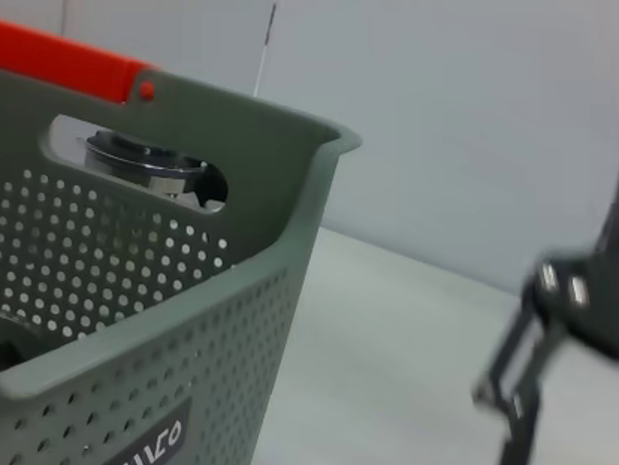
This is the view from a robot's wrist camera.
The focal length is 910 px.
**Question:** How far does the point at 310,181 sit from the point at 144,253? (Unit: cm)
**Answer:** approx 14.7 centimeters

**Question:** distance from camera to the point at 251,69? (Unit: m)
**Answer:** That's 0.961 meters.

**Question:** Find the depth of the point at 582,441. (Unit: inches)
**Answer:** The depth is 24.7 inches.

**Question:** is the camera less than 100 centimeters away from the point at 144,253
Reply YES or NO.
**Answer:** YES

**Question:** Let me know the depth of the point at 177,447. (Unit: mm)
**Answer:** Close to 306 millimeters.

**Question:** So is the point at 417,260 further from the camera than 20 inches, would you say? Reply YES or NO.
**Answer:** YES

